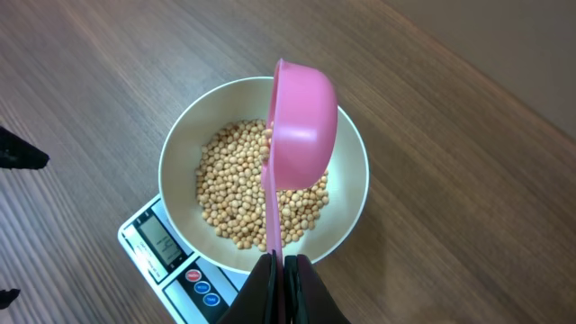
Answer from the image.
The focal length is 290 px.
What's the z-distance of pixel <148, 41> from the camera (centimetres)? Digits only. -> 40.6
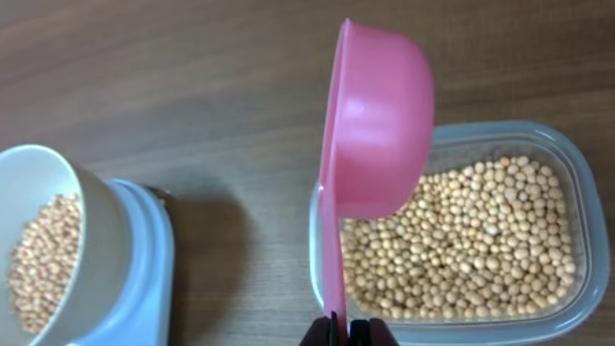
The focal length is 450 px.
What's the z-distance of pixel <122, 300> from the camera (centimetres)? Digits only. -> 36.8
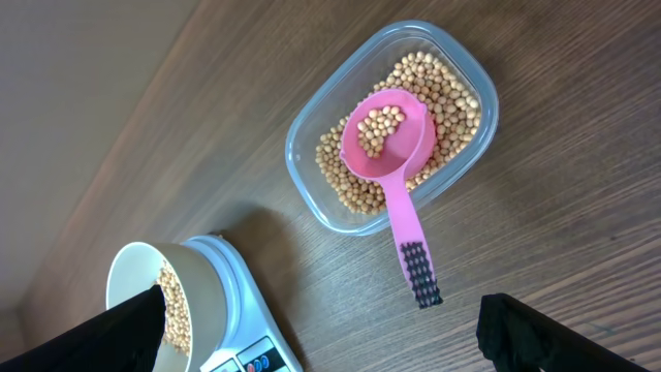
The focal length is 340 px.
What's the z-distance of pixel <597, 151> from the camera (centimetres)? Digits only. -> 23.5
